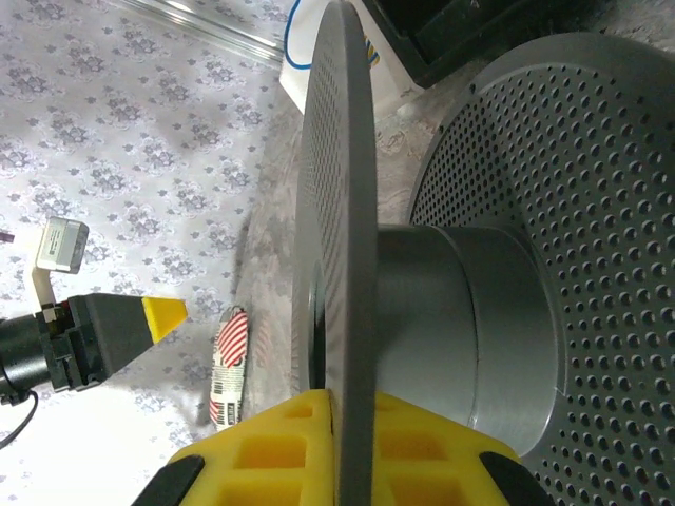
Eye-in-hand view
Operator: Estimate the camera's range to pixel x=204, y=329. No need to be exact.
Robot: 72 centimetres
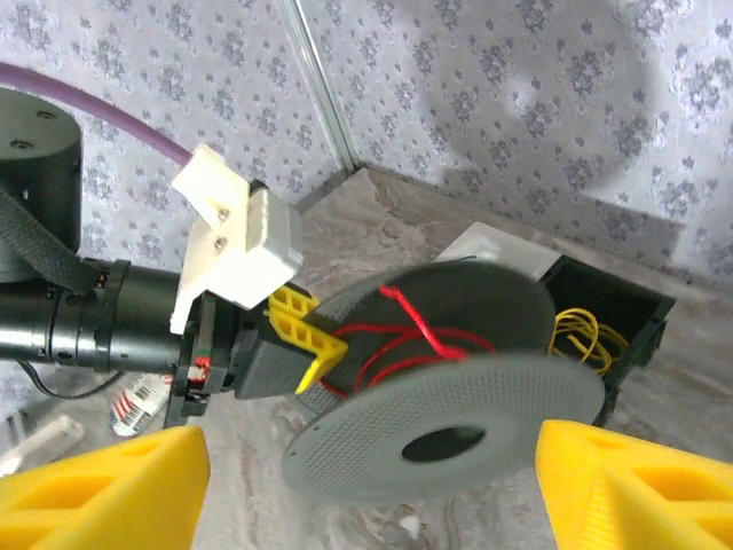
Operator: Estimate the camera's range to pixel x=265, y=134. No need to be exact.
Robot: 81 centimetres
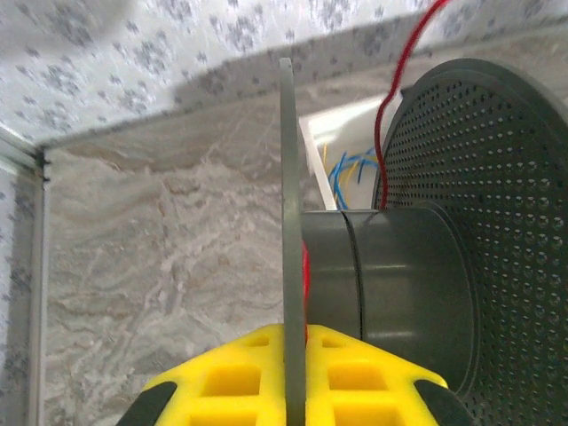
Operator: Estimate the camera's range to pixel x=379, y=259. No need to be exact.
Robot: 12 centimetres
